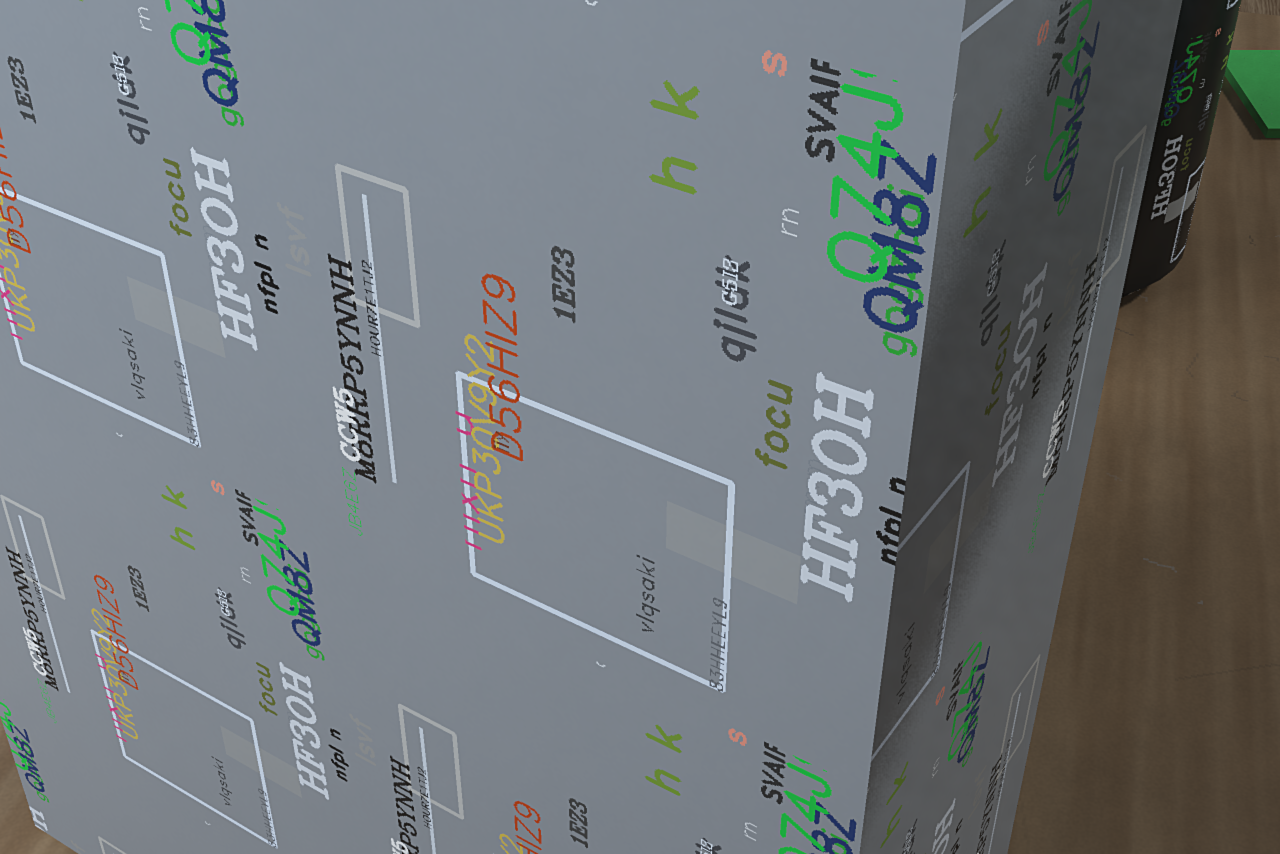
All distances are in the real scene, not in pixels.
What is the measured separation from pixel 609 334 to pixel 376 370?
3.6cm

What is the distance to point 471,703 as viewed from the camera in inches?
8.26

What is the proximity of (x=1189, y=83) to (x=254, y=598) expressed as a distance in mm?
302

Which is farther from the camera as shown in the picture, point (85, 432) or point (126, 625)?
point (126, 625)

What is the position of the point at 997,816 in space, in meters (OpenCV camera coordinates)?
(0.052, 0.056, 0.241)

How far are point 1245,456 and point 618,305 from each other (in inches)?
11.63

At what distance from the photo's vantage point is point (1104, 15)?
0.506ft

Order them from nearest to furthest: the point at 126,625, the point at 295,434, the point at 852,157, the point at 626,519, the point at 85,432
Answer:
the point at 852,157 → the point at 626,519 → the point at 295,434 → the point at 85,432 → the point at 126,625

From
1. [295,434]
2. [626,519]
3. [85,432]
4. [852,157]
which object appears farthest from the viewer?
[85,432]

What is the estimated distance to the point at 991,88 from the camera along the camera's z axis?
135mm

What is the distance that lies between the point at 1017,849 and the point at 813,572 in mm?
173

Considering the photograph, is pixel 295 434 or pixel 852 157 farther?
pixel 295 434

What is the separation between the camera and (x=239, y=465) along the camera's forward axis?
0.212m

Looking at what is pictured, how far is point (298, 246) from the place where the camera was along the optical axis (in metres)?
0.183

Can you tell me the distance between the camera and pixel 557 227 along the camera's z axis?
15.9cm

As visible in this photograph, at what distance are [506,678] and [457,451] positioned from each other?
1.29 inches

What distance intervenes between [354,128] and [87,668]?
0.445 ft

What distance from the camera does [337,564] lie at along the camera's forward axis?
211 mm

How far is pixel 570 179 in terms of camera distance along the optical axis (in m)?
0.155

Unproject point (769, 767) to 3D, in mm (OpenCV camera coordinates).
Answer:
(14, 37, 182)

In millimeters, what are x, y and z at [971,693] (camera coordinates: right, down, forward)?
(40, 32, 201)

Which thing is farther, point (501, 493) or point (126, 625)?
point (126, 625)

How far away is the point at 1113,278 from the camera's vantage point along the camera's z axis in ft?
0.628
